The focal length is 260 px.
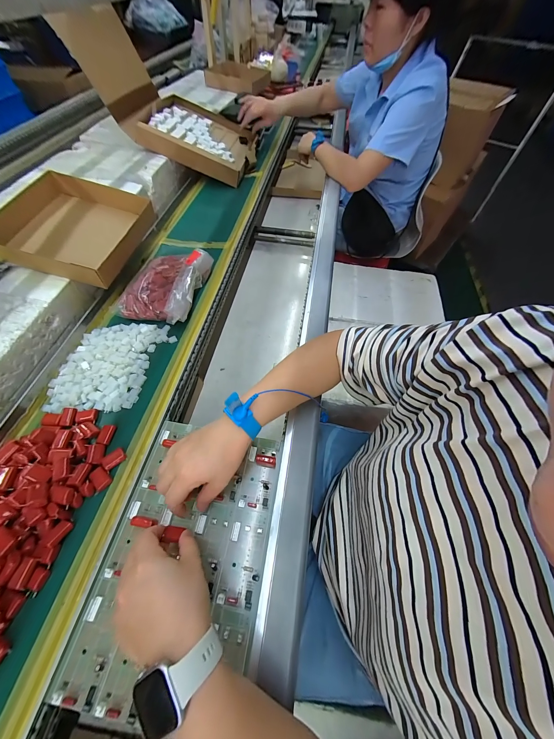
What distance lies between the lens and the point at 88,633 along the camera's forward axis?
27.2 cm

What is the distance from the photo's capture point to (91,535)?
12.12 inches

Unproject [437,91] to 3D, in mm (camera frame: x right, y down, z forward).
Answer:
(415, -719, 665)

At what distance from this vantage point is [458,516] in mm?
210

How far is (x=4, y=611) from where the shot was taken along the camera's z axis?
0.267 metres

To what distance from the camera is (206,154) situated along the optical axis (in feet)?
2.321

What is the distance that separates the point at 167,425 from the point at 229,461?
142 millimetres

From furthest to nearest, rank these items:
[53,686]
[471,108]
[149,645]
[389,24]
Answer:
[471,108]
[389,24]
[53,686]
[149,645]

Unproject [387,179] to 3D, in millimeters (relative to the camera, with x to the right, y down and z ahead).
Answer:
(370, -639, 862)

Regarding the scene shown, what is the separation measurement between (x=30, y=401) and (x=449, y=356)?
57.6 centimetres

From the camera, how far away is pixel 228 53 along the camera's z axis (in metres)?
1.388

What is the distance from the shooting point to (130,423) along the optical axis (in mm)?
385

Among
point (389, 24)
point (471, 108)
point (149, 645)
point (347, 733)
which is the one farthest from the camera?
point (471, 108)

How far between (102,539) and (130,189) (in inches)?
28.87

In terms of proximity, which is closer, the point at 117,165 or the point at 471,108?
the point at 117,165

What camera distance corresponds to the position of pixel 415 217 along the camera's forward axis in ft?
3.209

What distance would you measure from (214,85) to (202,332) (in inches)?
48.30

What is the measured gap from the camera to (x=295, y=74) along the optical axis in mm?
1309

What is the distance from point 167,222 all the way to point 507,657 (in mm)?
847

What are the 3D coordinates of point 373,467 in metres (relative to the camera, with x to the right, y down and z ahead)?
(0.114, 0.116, 0.304)

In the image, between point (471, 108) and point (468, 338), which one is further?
point (471, 108)

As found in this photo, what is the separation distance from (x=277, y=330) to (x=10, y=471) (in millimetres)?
501

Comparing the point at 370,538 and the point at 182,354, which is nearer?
the point at 370,538
